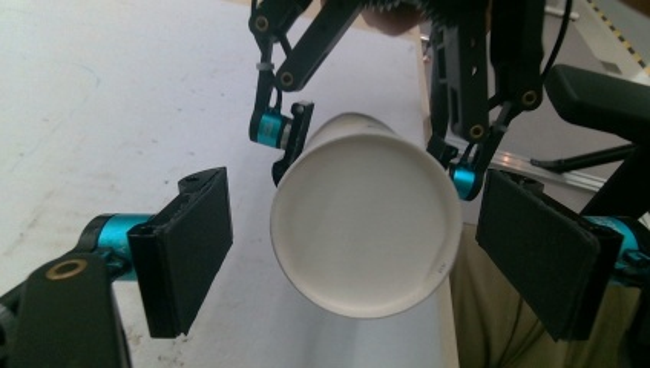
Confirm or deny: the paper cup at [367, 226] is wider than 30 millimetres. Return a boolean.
true

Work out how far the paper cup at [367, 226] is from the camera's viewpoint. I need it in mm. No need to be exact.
97

